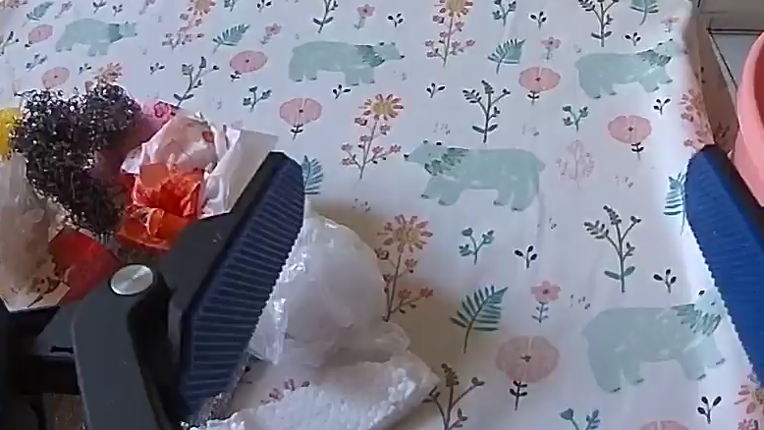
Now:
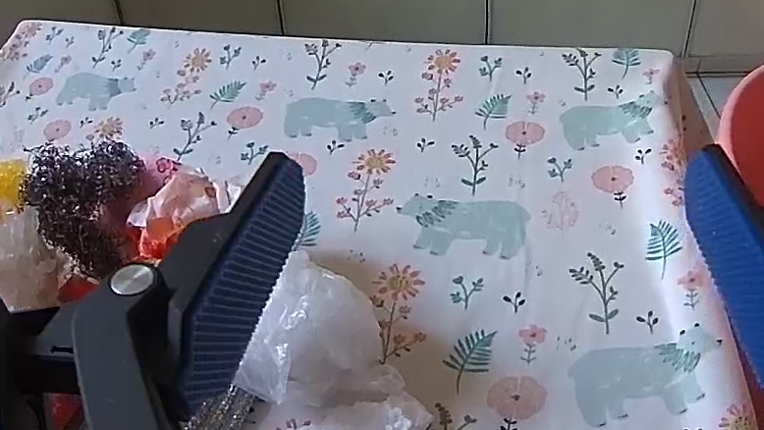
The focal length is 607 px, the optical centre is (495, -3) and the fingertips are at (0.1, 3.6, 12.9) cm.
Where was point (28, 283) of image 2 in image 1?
[15, 234]
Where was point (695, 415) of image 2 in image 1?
[714, 382]
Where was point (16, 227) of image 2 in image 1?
[2, 175]
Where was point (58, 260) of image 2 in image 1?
[48, 211]
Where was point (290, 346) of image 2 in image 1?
[288, 300]
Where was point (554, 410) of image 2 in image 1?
[566, 373]
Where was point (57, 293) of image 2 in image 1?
[48, 248]
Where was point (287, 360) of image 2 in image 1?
[285, 316]
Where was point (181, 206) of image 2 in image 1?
[176, 152]
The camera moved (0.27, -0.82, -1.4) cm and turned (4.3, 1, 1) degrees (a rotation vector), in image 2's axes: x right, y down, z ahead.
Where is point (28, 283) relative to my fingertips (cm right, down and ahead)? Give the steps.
In image 1: (15, 234)
Lens distortion: too large to triangulate
Depth by eye ≈ 15.4 cm
Right of the camera ≈ -17.1 cm
Down from the camera ≈ 10.5 cm
From the fingertips = (right, down, depth) - fingertips = (-17.1, 10.5, 15.4) - (0.1, 3.6, 12.9) = (-17.2, 6.9, 2.5) cm
Between the fingers? no
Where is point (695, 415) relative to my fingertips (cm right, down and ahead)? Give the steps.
In image 1: (714, 382)
Lens distortion: too large to triangulate
Depth by eye ≈ 18.5 cm
Right of the camera ≈ 7.8 cm
Down from the camera ≈ 16.3 cm
From the fingertips = (right, down, depth) - fingertips = (7.8, 16.3, 18.5) - (0.1, 3.6, 12.9) = (7.7, 12.7, 5.6) cm
Between the fingers? no
